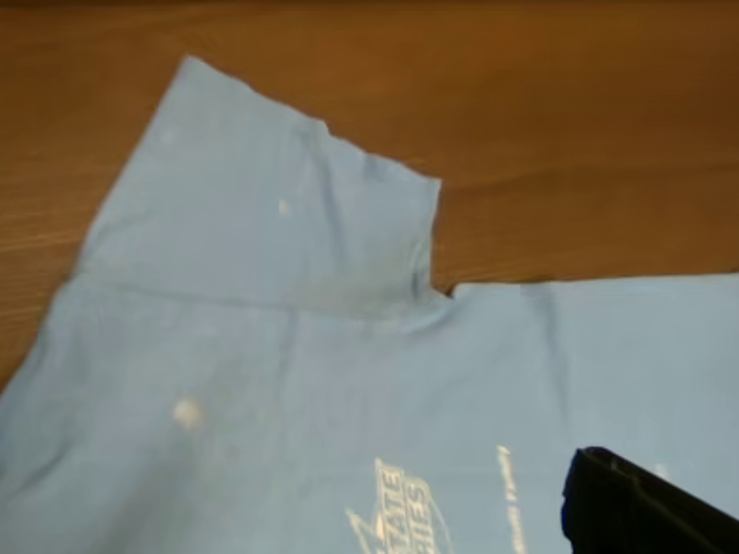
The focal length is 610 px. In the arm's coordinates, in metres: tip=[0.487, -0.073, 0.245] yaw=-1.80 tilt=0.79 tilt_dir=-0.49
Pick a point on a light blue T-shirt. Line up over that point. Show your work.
Light blue T-shirt: pixel (285, 423)
Where the gripper would land: (154, 449)
Gap right in the image ~ 0.073 m
Gap up in the image ~ 0.015 m
Image right, in the arm's axes = (cos(yaw), sin(yaw)) = (cos(-1.80), sin(-1.80)) = (-0.227, -0.974)
Image up, in the arm's axes = (-sin(yaw), cos(yaw)) = (0.974, -0.227)
Move = gap right * image right + gap up * image up = 0.073 * (-0.227, -0.974) + 0.015 * (0.974, -0.227) = (-0.002, -0.075) m
Target = tip + move = (0.487, -0.073) + (-0.002, -0.075) = (0.485, -0.148) m
Distance to move = sqrt((-0.002)**2 + (-0.075)**2) = 0.075 m
Lined up before moving (within 0.02 m)? 0.075 >= 0.02, so no
